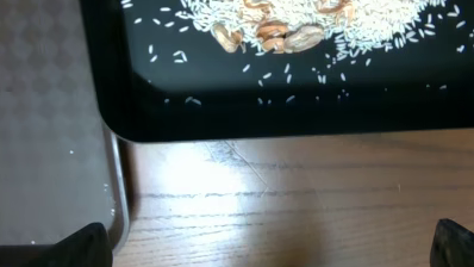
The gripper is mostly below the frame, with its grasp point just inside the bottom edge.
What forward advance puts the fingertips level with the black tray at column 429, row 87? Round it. About 18 centimeters
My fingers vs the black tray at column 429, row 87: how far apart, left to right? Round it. Right 12 centimeters
